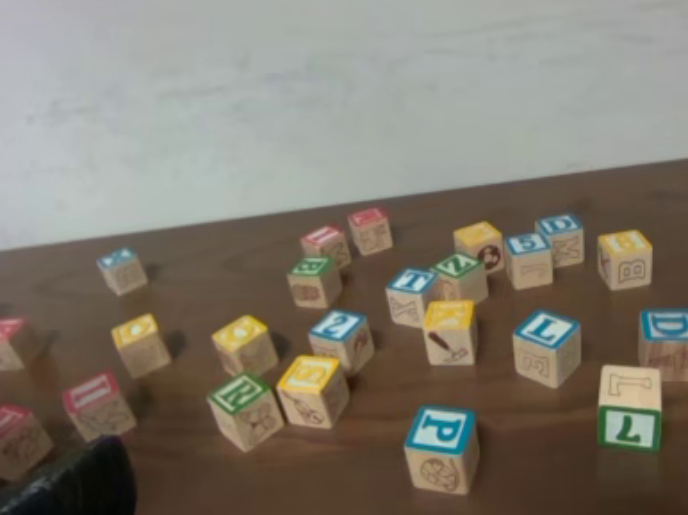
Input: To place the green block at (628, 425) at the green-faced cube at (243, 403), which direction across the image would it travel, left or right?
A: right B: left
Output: B
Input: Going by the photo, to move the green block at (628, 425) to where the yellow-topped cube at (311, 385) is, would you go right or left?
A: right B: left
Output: B
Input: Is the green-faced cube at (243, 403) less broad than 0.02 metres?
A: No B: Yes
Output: A
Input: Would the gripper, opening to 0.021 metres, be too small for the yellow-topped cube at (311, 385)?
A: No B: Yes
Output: B
